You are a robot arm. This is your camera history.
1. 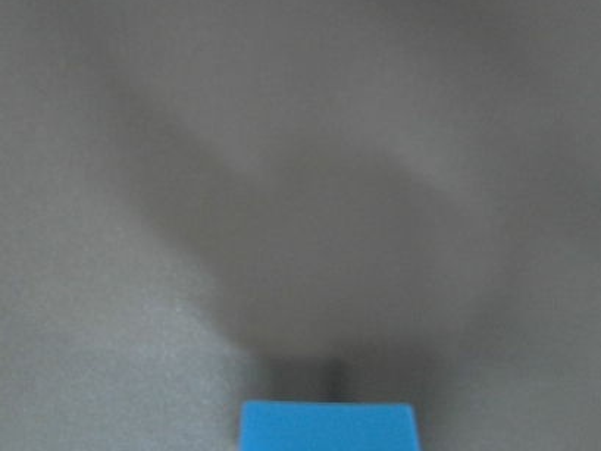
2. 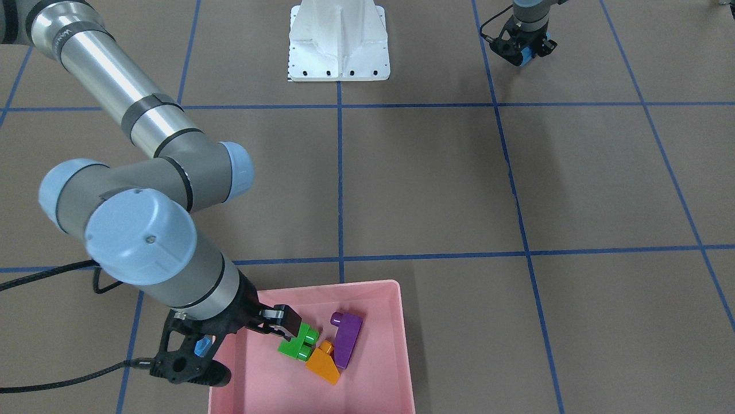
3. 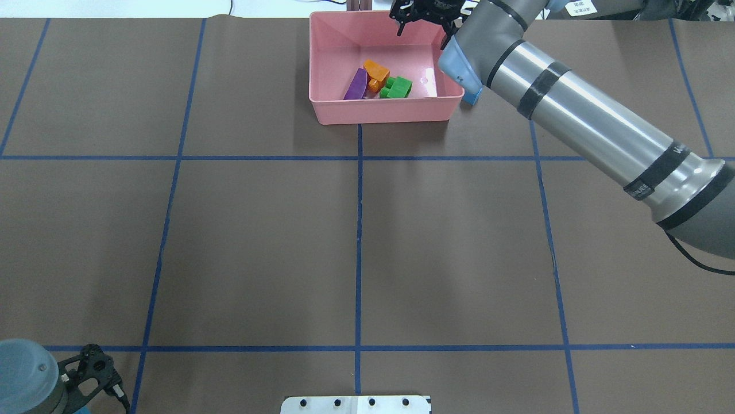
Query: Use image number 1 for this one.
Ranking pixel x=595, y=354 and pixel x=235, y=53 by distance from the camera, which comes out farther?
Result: Pixel x=595, y=354.
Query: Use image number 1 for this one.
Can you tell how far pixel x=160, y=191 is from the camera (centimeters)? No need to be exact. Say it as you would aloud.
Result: Twelve centimetres.
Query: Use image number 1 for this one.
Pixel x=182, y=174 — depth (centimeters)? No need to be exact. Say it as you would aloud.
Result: Twelve centimetres.
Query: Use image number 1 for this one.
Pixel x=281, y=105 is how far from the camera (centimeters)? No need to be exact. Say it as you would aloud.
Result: Eleven centimetres.
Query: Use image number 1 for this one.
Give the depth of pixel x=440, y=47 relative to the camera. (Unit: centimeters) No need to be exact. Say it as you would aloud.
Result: Ten centimetres.
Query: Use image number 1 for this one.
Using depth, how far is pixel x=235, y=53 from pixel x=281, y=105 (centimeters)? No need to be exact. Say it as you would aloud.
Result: One centimetre.
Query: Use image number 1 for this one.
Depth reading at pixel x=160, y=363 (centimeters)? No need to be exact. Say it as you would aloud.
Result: Fourteen centimetres.
